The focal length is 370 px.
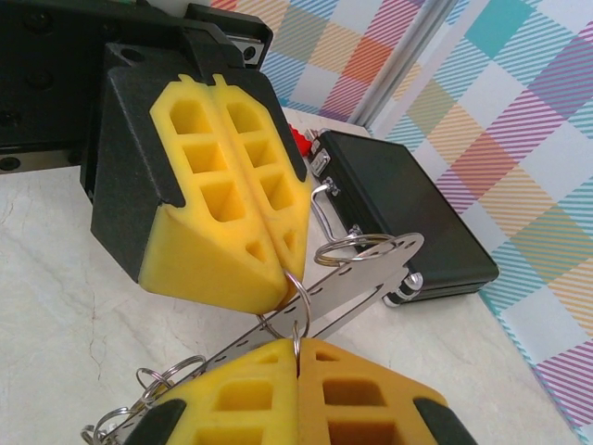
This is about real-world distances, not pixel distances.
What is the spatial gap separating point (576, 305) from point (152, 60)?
626mm

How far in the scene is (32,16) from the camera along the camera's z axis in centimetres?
8.4

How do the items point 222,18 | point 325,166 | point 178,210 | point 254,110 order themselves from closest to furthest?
point 178,210 < point 254,110 < point 222,18 < point 325,166

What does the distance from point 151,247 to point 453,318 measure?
52.2 cm

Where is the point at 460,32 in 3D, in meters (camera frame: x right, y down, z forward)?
(0.321, -0.365, 0.690)

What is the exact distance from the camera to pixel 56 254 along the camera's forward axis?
1.066ft

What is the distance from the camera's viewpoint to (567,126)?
53.5 cm

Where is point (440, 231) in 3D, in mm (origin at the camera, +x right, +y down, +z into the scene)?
(218, 11, 534)

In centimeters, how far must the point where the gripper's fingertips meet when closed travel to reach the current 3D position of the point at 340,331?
33.5

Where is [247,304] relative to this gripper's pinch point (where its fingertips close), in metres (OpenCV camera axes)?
(-0.014, -0.013, 0.007)

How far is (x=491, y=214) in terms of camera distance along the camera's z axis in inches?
24.43

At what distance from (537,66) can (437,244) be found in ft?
1.128

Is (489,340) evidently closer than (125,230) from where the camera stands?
No

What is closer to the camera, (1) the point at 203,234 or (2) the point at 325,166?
(1) the point at 203,234

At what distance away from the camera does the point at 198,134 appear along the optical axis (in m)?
0.096

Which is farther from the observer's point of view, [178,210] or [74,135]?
[74,135]

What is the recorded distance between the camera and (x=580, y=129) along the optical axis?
0.522m

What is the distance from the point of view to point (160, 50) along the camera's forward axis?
10.7 centimetres

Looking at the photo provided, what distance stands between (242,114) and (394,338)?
1.308 feet

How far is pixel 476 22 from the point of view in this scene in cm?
66.2

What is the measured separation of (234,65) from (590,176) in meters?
0.588

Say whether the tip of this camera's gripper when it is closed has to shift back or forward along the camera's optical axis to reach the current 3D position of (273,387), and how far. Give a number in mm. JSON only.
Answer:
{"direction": "back", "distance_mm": 23}

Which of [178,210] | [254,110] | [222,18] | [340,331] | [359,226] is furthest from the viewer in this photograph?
[359,226]

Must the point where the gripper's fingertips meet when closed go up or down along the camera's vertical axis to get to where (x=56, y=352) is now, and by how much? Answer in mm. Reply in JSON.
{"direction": "down", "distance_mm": 63}

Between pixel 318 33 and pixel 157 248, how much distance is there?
710 mm

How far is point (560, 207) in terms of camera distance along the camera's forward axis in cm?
53.7

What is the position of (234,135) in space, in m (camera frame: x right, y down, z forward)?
(-0.016, -0.025, 0.104)
